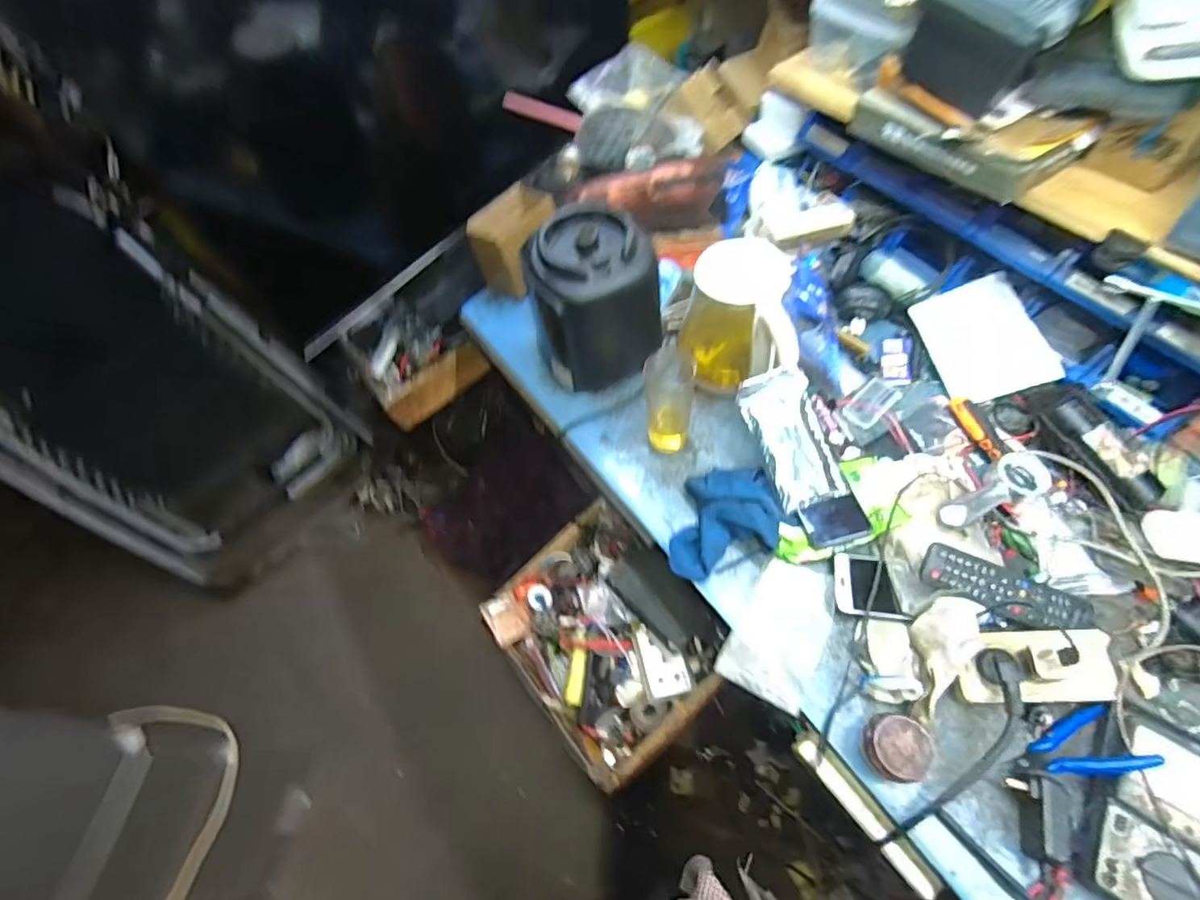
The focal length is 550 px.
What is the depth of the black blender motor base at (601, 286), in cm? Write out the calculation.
Opposite edges: (591, 203), (591, 392)
Physical size across the view: about 28.0 cm
Size in the image = 392 - 203 = 189 px
Distance from the camera = focal length * physical size / size in the image = 550 * 28.0 / 189 = 81.5 cm
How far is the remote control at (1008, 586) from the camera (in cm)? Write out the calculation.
Opposite edges: (923, 559), (1096, 627)
Physical size across the view: about 21.2 cm
Size in the image = sqrt((1096 - 923)^2 + (627 - 559)^2) = 186 px
Distance from the camera = focal length * physical size / size in the image = 550 * 21.2 / 186 = 62.7 cm
